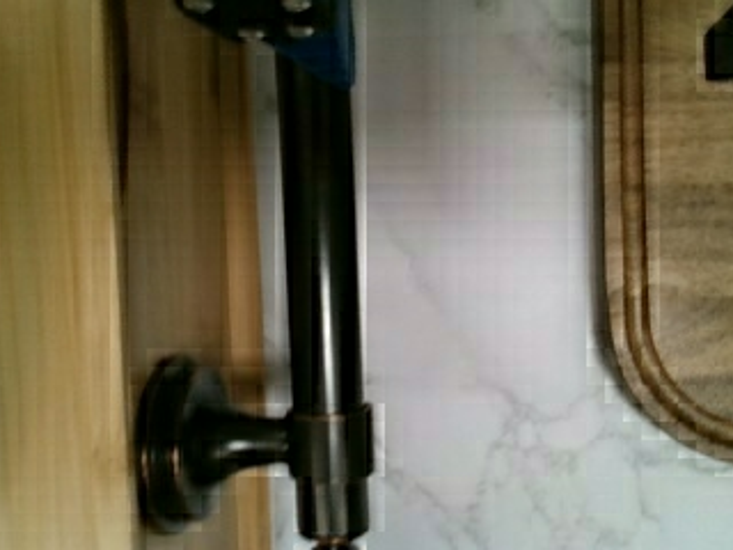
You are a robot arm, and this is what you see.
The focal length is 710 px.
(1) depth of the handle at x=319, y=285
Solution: approx. 20.1 centimeters
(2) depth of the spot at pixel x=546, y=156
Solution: approx. 27.8 centimeters
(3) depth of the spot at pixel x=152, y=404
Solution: approx. 19.3 centimeters
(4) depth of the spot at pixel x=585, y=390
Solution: approx. 28.0 centimeters
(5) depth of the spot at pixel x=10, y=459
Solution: approx. 17.0 centimeters
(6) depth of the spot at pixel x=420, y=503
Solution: approx. 29.0 centimeters
